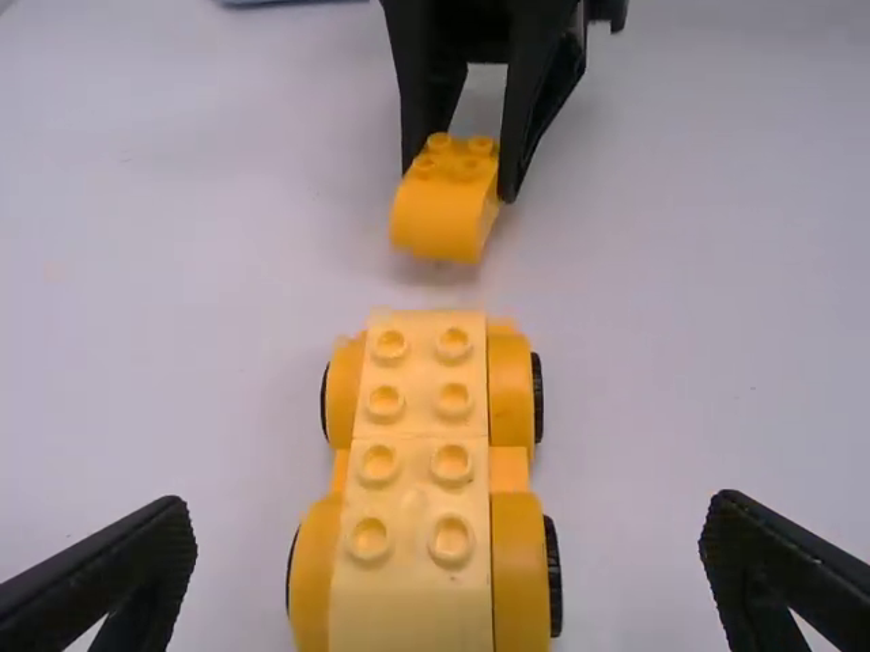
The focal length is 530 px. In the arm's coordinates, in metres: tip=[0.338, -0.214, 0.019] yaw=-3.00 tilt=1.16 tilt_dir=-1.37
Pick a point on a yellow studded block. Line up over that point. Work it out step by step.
Yellow studded block: pixel (445, 207)
Going straight down, the gripper lands at: (458, 544)
Gap right in the image ≈ -0.002 m
Gap up in the image ≈ 0.110 m
Image right, in the arm's axes = (cos(yaw), sin(yaw)) = (cos(-3.00), sin(-3.00)) = (-0.990, -0.141)
Image up, in the arm's axes = (-sin(yaw), cos(yaw)) = (0.141, -0.990)
Move = gap right × image right + gap up × image up = -0.002 × (-0.990, -0.141) + 0.110 × (0.141, -0.990) = (0.017, -0.109) m
Goal = tip + move = (0.338, -0.214) + (0.017, -0.109) = (0.355, -0.323) m
Length of the move = √(0.017² + (-0.109)²) = 0.110 m
Already lined up (within 0.02 m)? 0.110 ≥ 0.02, so no
